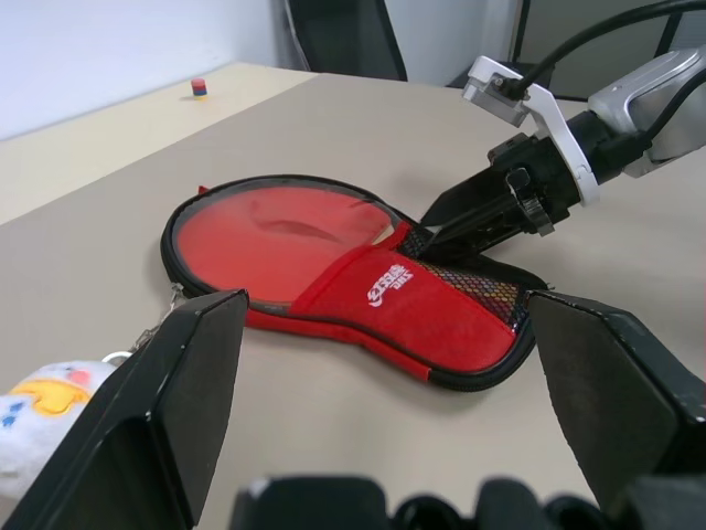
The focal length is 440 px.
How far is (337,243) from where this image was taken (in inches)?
12.17

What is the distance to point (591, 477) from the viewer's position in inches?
3.00

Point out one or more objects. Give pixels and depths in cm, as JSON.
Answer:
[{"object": "table tennis paddle", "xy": [277, 226], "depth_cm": 33.1}]

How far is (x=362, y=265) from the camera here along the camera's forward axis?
27.1 centimetres

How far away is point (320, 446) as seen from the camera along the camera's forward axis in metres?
0.204

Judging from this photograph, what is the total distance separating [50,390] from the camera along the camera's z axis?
0.191 meters

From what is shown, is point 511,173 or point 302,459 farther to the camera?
point 511,173

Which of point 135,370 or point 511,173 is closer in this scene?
point 135,370

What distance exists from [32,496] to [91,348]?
233 mm

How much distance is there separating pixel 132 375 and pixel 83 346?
9.22 inches

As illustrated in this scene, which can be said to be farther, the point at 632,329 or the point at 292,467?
the point at 292,467

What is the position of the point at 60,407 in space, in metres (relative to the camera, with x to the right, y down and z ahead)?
(-0.125, 0.059, 0.184)

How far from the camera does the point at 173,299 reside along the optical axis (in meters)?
0.278

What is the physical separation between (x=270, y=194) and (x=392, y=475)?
9.92 inches

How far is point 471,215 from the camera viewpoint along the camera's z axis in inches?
10.99

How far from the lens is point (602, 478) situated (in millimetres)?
73

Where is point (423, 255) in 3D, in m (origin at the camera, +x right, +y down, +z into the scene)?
(0.047, -0.009, 0.292)

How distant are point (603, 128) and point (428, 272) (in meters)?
0.133
